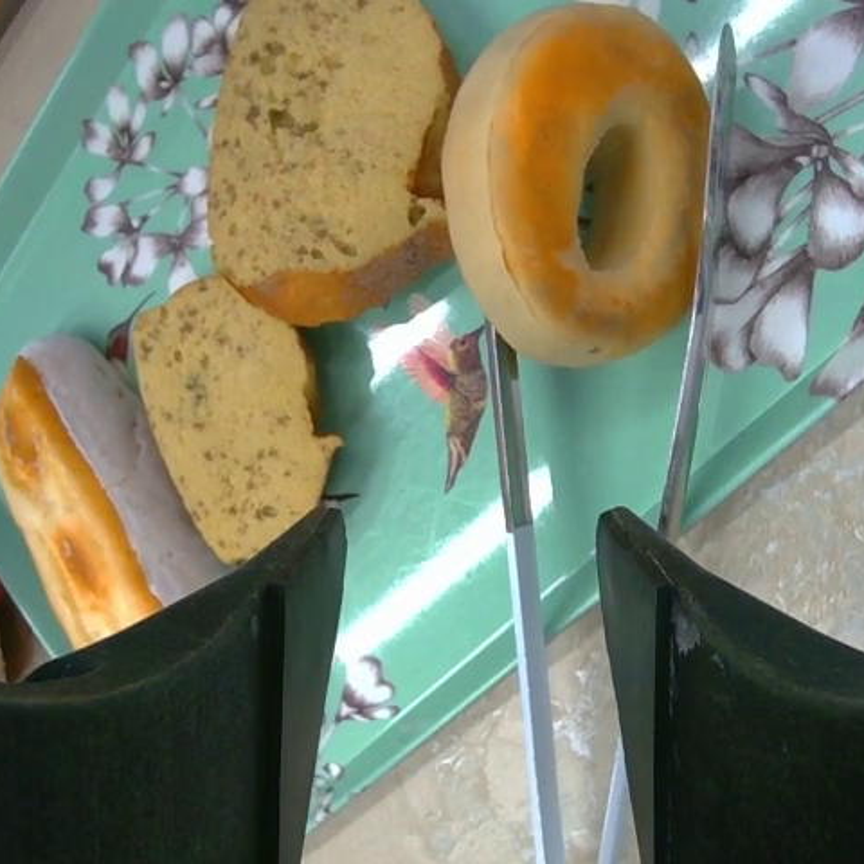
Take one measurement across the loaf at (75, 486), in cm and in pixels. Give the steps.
Physical size ~ 6.7 cm
Edges: (14, 518), (155, 446)
Apparent size = sqrt((155 - 14)**2 + (518 - 446)**2) = 158 px
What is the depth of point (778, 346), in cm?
23.8
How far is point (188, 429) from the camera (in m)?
0.30
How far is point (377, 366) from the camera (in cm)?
29.4
